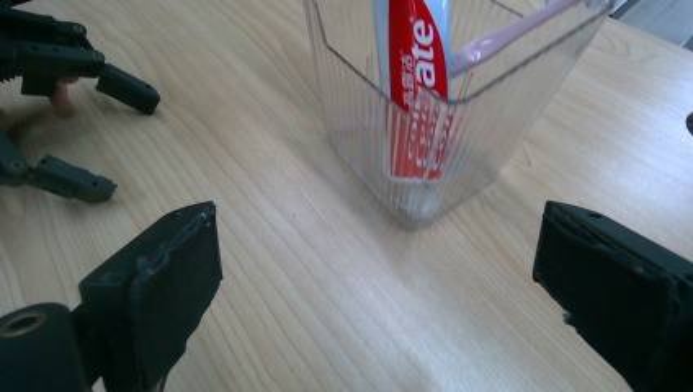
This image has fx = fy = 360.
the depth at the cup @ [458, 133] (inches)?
Depth: 5.7 inches.
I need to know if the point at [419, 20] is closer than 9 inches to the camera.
yep
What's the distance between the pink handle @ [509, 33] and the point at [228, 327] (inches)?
Around 8.1 inches, point to point.
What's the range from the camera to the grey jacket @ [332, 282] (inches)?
I can't answer that: there isn't a grey jacket in the photo.
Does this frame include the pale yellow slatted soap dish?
nope
